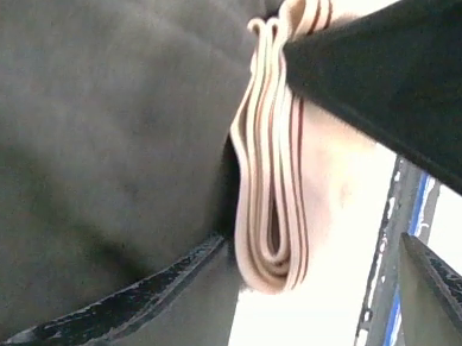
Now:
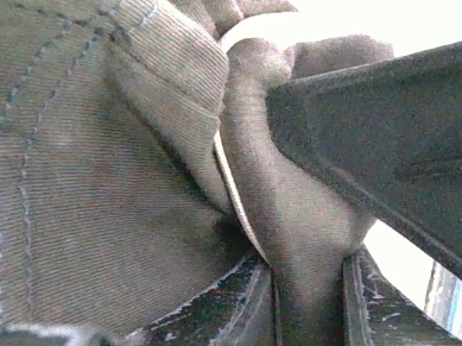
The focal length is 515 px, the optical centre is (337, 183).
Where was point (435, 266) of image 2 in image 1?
[378, 252]
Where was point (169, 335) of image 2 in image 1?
on the gripper
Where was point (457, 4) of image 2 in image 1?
out of view
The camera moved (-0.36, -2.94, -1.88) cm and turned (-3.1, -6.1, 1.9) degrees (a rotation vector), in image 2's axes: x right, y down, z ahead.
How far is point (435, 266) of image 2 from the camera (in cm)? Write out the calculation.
In image 1: (378, 252)
Lens distortion: small
With the camera's turn undone = (378, 252) rotated by (3.1, 6.1, -1.9) degrees = (435, 222)
Disparity in y = 222 - 266 = -44 px
Pixels from centre = 222 - 183 = 39 px
Depth = (focal length × move down - pixels from centre × move ahead) / disparity = (515 × (-2.94) - 39 × (-1.88)) / (-44) = (-1514.1 - (-73.32)) / (-44) = -1440.78 / (-44) = 32.7 cm
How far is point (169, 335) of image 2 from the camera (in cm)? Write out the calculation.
In image 1: it moves with the camera, so can't triangulate
Estimated depth ≈ 7.6 cm
